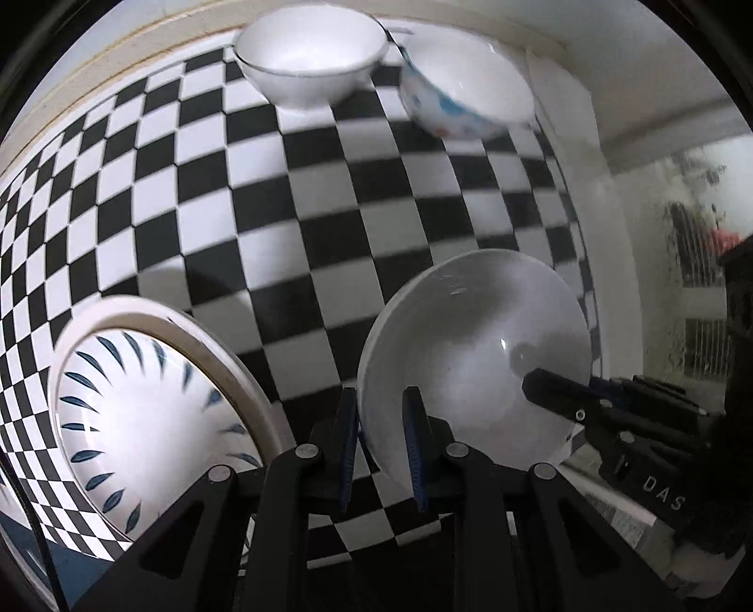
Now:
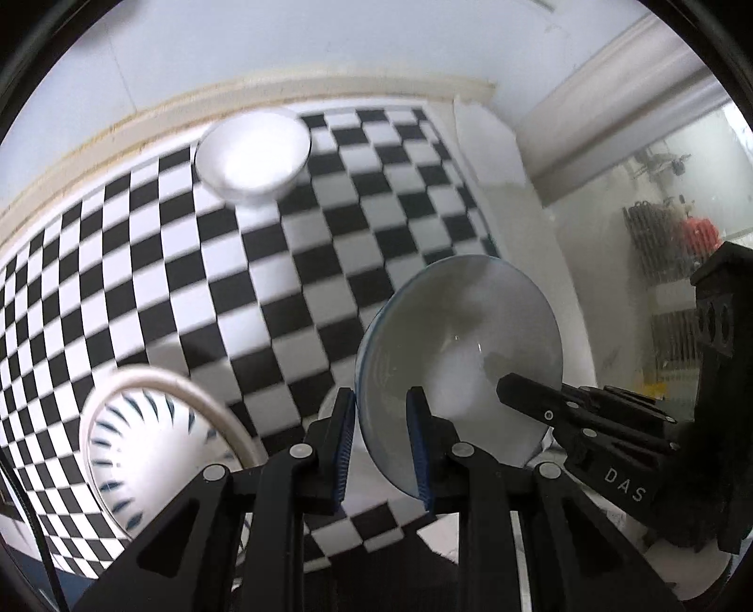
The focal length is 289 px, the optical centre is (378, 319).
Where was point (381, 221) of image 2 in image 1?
[457, 146]
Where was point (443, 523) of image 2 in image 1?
hidden
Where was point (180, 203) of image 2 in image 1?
[206, 100]
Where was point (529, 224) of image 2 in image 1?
[600, 189]
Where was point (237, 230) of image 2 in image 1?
[277, 130]
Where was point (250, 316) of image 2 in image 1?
[284, 237]
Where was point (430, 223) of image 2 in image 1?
[510, 160]
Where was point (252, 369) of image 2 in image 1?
[278, 309]
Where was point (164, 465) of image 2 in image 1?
[151, 433]
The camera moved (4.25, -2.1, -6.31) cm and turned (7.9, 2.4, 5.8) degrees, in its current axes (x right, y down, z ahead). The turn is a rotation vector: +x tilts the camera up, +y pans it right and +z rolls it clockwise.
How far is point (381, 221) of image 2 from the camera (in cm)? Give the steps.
Match in image 1: (457, 146)
Lens distortion: too large to triangulate
Depth by eye ≈ 29.6 cm
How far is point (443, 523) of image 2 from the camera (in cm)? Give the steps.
Match in image 1: hidden, so can't triangulate
Depth by eye ≈ 26.8 cm
